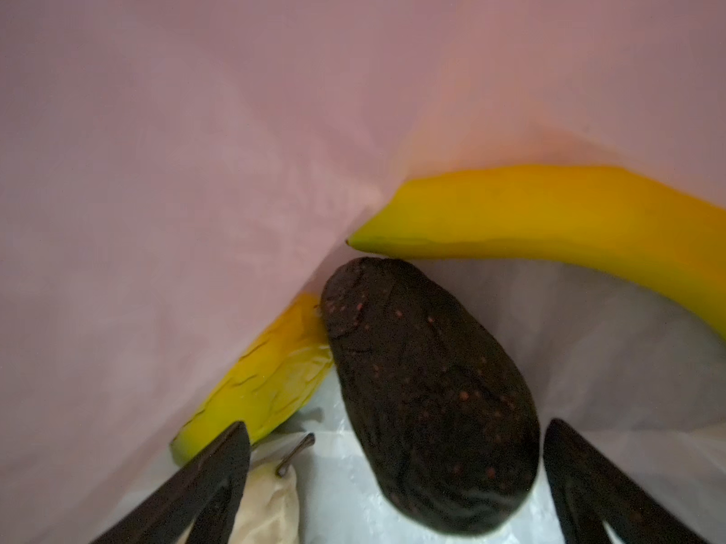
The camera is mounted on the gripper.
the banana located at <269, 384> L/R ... left
